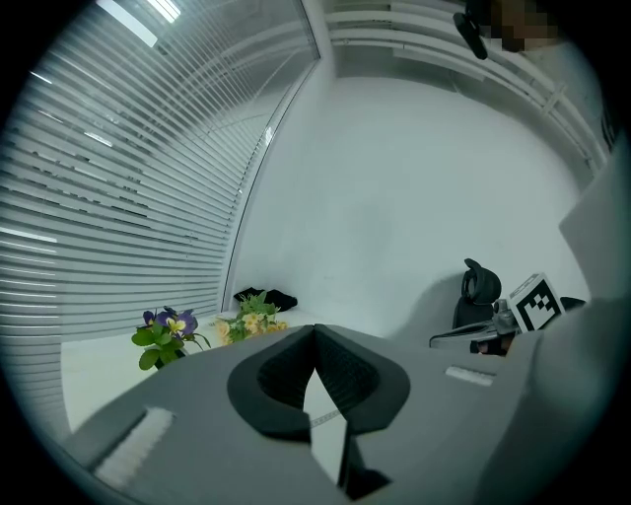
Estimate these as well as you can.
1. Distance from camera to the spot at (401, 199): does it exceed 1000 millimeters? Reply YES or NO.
NO
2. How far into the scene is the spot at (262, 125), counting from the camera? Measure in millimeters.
496 millimeters
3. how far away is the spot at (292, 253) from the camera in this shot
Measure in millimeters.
765 millimeters
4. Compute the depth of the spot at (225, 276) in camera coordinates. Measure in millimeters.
491 millimeters
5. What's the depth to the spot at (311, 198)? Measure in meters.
0.768 meters
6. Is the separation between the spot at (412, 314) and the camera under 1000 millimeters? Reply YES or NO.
YES
